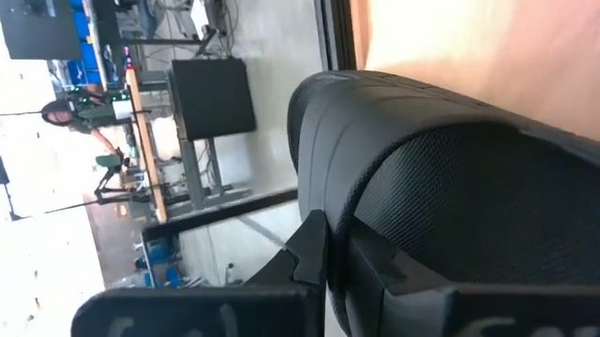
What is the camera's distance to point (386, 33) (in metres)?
0.22

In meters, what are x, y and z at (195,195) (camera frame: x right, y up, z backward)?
(-0.969, -0.212, -2.742)

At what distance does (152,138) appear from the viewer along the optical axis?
258.8 centimetres

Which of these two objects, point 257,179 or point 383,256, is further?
point 257,179

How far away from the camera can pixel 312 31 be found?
169.1 centimetres

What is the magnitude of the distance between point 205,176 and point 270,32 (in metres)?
1.61

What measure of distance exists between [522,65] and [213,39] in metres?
3.14

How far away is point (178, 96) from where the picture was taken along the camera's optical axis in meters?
2.26

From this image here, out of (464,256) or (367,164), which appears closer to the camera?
(367,164)

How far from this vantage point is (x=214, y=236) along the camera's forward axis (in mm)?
4485

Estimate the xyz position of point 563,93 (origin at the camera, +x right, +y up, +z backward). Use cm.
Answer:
(9.3, 2.8, -10.7)

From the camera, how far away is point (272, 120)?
7.640ft

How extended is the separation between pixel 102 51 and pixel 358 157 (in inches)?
120.53

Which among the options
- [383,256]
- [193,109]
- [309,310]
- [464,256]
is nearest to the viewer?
[309,310]

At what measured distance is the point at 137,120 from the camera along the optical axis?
244.2 centimetres

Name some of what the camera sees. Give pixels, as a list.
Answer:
- person [66, 116]

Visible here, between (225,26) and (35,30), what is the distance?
1378mm

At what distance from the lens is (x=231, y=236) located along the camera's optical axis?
12.418ft
